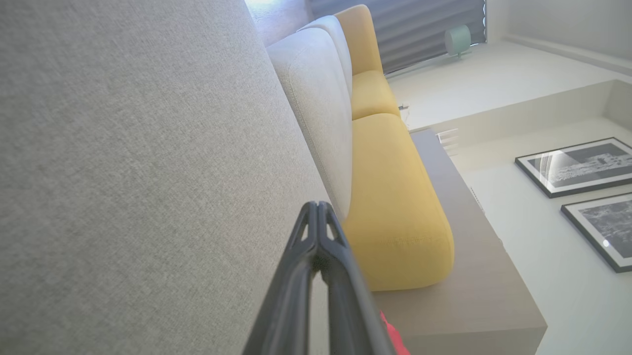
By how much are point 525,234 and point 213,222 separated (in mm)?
1587

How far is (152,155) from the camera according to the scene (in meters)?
0.150

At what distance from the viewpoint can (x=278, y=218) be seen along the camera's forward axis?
274 mm

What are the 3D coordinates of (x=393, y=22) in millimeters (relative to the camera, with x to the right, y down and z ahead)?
(1018, -2178, 3110)

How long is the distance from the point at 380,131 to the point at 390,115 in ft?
0.893

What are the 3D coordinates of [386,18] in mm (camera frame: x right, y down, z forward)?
(922, -2217, 3092)

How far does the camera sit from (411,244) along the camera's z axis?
79.7 centimetres

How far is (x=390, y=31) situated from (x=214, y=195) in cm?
380.8

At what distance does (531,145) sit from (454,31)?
1752mm

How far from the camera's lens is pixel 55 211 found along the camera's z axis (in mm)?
104

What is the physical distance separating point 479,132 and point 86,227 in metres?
2.319

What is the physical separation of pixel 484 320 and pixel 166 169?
3.333 ft

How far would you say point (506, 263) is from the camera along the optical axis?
0.895 m

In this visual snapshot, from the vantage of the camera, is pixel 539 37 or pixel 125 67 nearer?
pixel 125 67

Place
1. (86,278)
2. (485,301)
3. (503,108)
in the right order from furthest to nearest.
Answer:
1. (503,108)
2. (485,301)
3. (86,278)

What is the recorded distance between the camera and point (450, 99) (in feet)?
7.057

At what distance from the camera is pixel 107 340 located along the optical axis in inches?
4.51

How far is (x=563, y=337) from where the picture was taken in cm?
84.3

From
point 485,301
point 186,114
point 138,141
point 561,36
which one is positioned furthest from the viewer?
point 561,36

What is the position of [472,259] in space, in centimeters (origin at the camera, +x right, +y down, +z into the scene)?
(63.1, 28.7, 95.3)

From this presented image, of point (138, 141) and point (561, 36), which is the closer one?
point (138, 141)

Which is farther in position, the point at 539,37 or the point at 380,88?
the point at 539,37

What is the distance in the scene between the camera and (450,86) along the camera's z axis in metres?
2.384
